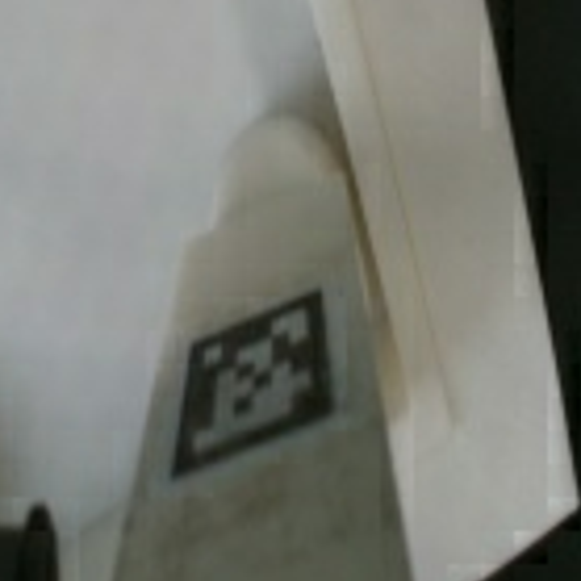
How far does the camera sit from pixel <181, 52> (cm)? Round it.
approx. 14 cm
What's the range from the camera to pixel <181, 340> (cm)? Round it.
approx. 10 cm
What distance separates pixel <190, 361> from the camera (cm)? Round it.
approx. 10 cm
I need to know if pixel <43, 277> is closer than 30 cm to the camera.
yes
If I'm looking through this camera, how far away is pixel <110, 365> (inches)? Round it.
approx. 6 in
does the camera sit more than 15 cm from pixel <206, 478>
no
